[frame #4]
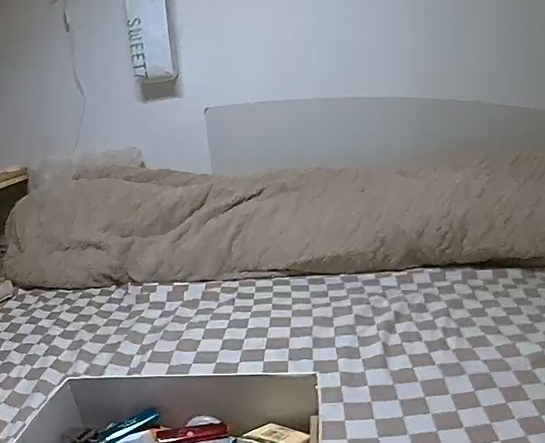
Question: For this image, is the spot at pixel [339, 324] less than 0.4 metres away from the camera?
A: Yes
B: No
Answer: B

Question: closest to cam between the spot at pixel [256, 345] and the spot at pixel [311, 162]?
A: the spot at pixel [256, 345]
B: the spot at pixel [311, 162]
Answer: A

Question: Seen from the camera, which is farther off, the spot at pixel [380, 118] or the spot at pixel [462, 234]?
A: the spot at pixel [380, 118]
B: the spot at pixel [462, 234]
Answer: A

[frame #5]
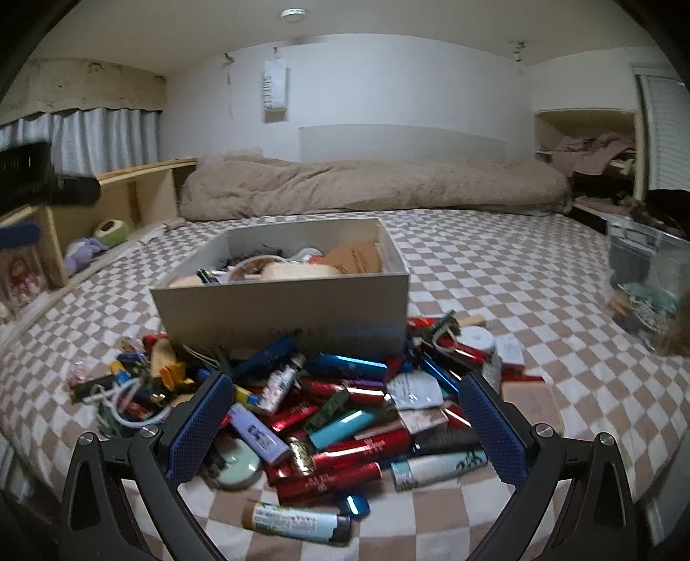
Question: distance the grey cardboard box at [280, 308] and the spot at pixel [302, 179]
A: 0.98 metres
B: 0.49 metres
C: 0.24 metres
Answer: A

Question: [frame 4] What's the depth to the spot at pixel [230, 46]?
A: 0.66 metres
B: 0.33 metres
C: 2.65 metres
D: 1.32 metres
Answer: D

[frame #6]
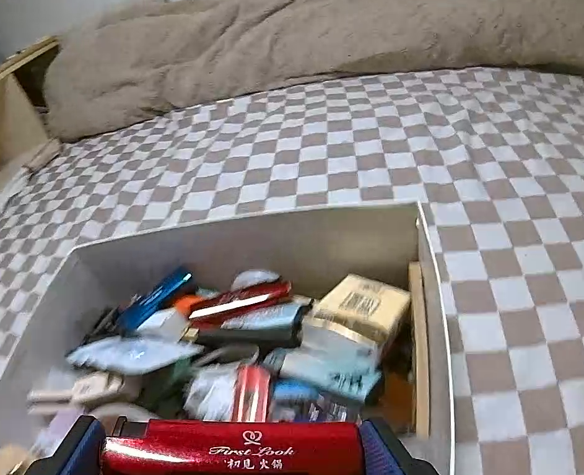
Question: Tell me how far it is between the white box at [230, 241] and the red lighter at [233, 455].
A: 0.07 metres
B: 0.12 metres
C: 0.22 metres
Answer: C

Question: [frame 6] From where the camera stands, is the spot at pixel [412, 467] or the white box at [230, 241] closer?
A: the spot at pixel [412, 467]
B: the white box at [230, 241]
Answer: A

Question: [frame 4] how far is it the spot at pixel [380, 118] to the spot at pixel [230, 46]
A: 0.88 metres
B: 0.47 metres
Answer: B

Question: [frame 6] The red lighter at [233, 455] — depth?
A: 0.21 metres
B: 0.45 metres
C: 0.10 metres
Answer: C

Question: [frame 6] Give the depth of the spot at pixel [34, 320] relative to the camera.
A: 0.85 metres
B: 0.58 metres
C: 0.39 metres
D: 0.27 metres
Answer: D

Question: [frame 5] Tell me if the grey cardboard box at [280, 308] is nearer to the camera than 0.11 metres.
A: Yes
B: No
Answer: B

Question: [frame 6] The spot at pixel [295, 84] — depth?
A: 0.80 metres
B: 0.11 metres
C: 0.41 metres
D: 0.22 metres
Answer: A

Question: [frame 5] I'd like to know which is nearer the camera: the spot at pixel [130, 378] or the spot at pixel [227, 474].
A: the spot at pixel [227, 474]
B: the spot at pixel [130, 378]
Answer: A

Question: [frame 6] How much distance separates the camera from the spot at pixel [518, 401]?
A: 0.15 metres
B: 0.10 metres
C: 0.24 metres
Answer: C

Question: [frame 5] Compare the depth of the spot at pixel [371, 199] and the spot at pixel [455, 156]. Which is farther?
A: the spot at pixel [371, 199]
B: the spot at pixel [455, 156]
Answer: B

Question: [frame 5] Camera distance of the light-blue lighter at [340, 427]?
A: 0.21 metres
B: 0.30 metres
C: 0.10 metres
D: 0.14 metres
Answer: A

